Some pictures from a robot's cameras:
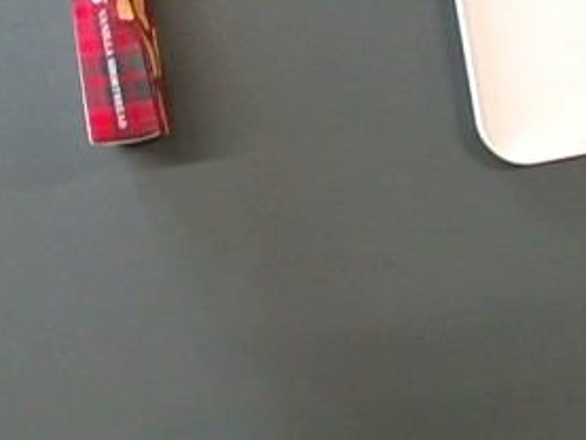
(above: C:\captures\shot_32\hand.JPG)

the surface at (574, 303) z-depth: 60 cm.
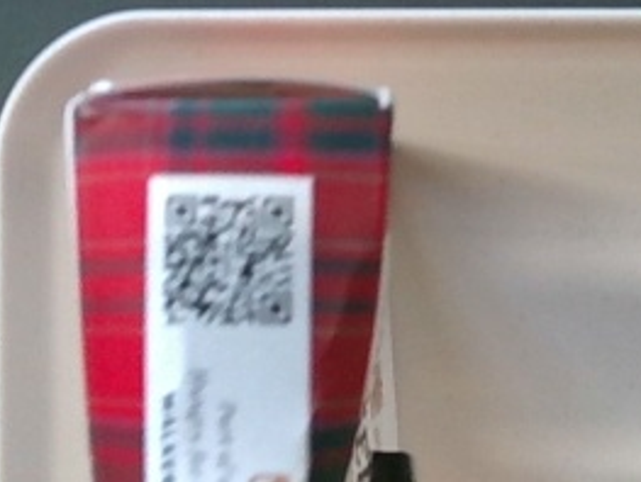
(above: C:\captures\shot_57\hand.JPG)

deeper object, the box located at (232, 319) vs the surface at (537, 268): The surface at (537, 268).
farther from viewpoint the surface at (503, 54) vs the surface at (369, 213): The surface at (503, 54).
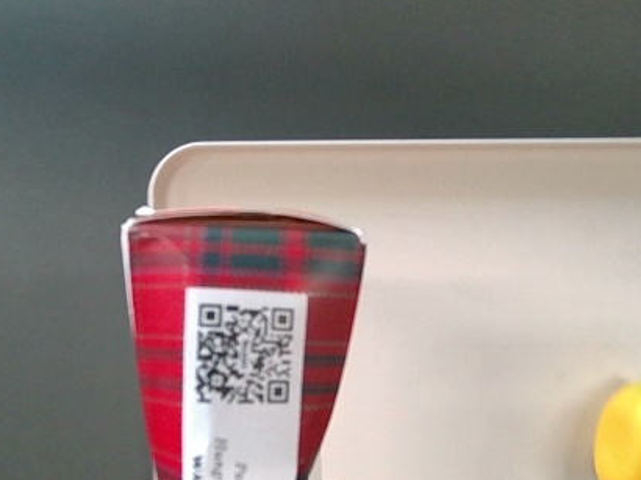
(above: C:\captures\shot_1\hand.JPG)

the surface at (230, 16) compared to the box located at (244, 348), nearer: The box located at (244, 348).
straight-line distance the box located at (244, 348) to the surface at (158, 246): 2 cm.
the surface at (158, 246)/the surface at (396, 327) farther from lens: The surface at (396, 327).
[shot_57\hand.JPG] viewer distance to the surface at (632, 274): 21 cm.
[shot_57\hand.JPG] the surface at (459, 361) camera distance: 22 cm.
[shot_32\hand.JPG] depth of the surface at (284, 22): 57 cm.
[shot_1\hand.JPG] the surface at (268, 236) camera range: 10 cm.
